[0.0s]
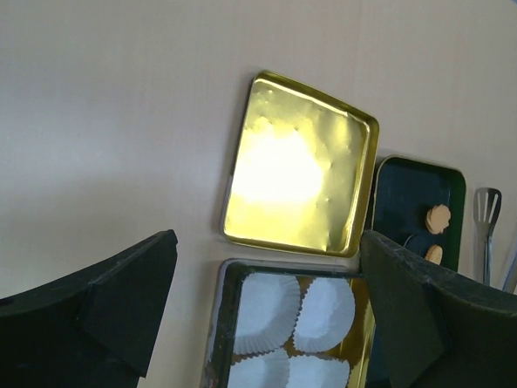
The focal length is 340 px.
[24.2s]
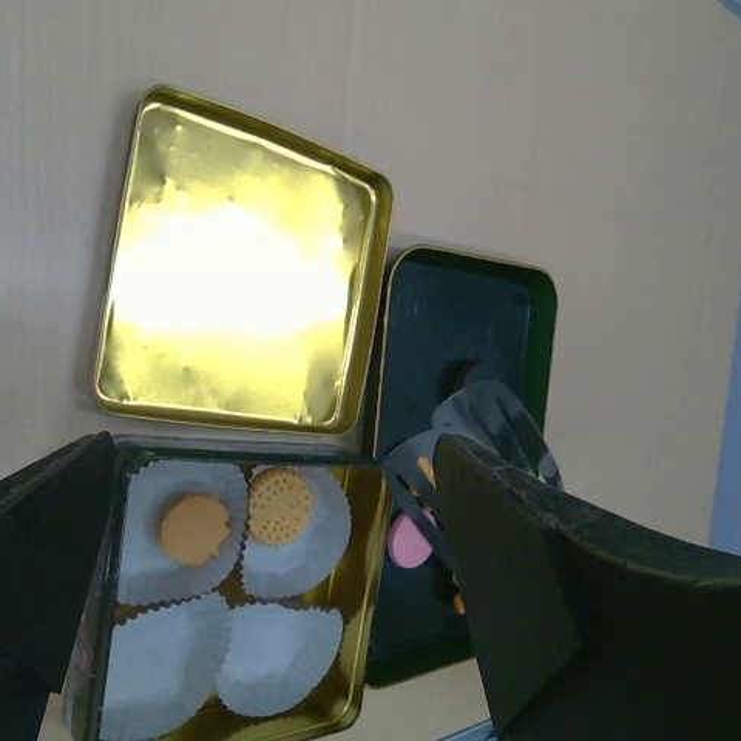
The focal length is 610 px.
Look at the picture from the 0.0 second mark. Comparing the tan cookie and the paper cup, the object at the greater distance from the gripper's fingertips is the tan cookie.
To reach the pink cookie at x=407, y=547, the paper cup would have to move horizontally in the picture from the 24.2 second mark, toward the right.
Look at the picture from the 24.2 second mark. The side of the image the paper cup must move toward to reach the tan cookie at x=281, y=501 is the right.
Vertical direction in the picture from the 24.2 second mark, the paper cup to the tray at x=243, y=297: up.
